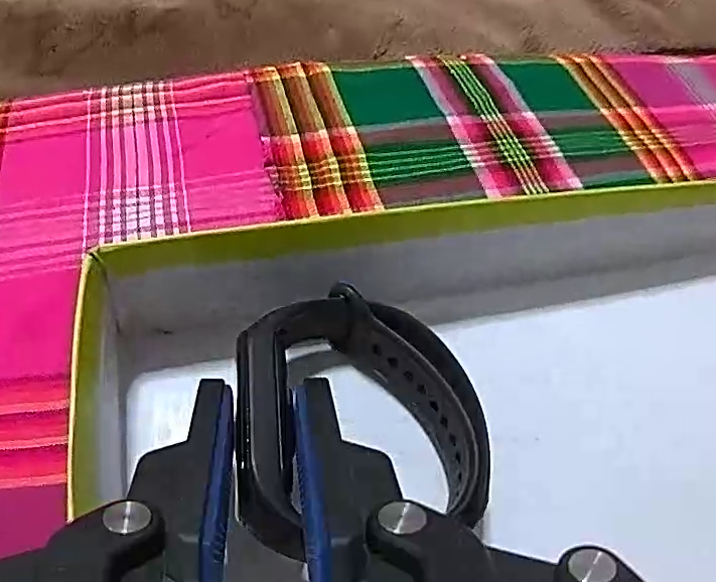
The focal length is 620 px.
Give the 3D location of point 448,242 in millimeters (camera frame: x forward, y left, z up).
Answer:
(158, -23, 12)

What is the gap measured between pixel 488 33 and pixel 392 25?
2.73 inches

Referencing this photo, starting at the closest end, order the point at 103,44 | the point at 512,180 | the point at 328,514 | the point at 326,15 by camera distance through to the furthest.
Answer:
the point at 328,514, the point at 512,180, the point at 103,44, the point at 326,15

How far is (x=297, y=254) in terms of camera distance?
147 millimetres

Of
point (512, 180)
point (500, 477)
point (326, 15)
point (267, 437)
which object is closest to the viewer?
point (267, 437)

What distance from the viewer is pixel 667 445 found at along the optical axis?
15.5cm

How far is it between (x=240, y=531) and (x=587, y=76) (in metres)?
0.24

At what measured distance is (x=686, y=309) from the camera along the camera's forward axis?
18.4 cm

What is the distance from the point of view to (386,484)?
0.09 meters

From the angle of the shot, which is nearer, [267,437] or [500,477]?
[267,437]

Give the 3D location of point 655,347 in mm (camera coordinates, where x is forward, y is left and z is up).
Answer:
(174, -91, -19)

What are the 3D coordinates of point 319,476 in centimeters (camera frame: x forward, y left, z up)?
(8.8, 0.5, -2.7)

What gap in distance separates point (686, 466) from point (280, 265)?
0.12 meters

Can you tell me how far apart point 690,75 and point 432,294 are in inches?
9.11

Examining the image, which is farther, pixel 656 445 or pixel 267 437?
pixel 656 445

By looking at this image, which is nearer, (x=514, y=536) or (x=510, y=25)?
(x=514, y=536)

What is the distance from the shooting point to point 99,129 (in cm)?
20.3

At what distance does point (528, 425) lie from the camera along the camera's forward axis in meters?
0.15

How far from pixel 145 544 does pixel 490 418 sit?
104mm

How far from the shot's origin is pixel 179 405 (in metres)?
0.15

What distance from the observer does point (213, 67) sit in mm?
346

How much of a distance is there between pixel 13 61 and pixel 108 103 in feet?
0.60

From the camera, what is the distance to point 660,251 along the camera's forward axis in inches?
7.26
